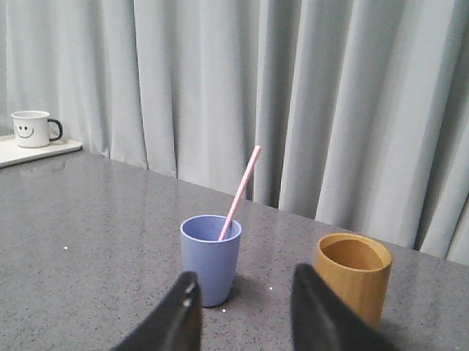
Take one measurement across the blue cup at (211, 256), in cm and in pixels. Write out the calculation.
Physical size ~ 11.9 cm
Edges: (211, 215), (211, 306)
Size in pixels = 306 - 215 = 91 px
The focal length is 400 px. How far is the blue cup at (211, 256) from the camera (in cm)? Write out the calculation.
Distance = focal length * physical size / size in pixels = 400 * 11.9 / 91 = 52.3 cm
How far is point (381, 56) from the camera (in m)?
0.70
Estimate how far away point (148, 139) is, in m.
0.99
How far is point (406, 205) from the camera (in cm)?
71.0
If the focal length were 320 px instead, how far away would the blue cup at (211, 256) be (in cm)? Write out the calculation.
Distance = focal length * physical size / size in pixels = 320 * 11.9 / 91 = 41.8 cm
